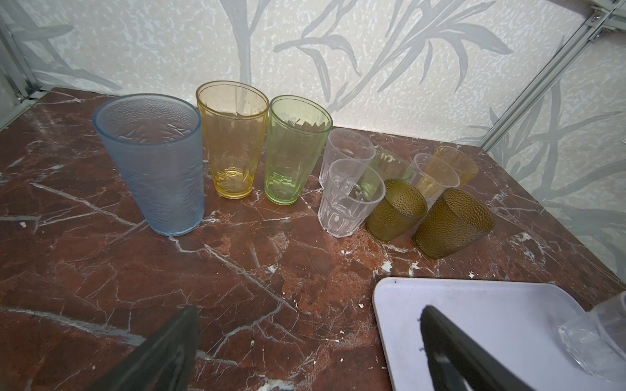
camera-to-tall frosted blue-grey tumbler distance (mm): 203
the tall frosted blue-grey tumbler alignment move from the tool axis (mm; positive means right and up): (-142, 11)
